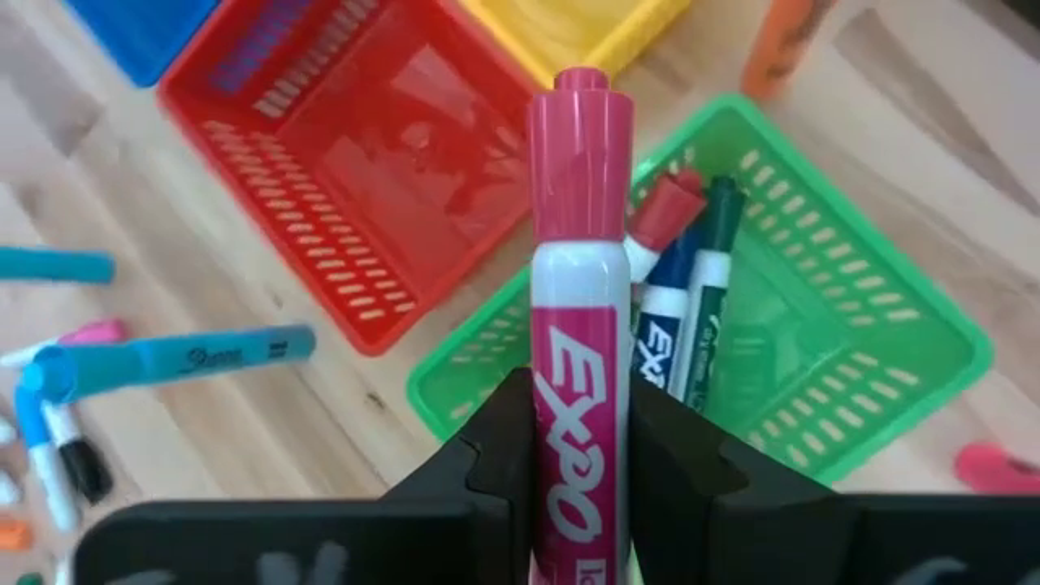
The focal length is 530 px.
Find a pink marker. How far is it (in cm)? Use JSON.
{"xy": [579, 121], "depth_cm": 7.8}
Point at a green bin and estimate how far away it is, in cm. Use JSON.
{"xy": [850, 351], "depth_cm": 20.0}
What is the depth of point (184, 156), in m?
0.286
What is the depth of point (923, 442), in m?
0.202
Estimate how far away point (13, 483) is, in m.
0.311
